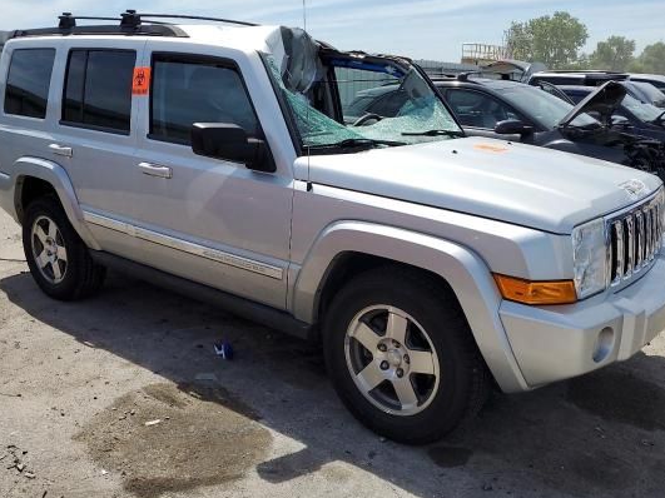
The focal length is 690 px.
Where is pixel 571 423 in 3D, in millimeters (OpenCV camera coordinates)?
(1265, 924, 3636)

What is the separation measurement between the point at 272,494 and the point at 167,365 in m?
1.53

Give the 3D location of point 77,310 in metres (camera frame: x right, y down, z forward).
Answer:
(-1.92, 0.47, 5.17)

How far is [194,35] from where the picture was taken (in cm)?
407

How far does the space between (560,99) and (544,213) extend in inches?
242

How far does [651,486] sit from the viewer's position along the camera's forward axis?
3.07 metres

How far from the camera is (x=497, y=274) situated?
2.88 metres

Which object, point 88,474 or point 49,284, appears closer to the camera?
point 88,474

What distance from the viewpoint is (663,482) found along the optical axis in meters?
3.11

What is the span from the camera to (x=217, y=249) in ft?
12.8

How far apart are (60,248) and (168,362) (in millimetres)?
1508

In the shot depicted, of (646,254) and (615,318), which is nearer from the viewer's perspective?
(615,318)

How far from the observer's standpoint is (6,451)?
331 centimetres

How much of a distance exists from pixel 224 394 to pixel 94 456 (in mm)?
833

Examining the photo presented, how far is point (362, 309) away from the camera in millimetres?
3324

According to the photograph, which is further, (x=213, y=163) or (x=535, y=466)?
(x=213, y=163)

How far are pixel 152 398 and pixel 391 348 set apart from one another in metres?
1.44

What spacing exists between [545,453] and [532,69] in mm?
10480

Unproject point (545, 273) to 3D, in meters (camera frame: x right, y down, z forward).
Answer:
(0.87, 0.10, 2.80)

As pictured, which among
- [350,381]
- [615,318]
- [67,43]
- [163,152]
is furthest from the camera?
[67,43]

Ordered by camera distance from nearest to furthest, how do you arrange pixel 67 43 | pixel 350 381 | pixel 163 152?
pixel 350 381, pixel 163 152, pixel 67 43

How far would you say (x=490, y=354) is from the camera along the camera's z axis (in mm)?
2954

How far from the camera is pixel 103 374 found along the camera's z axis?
4126 mm
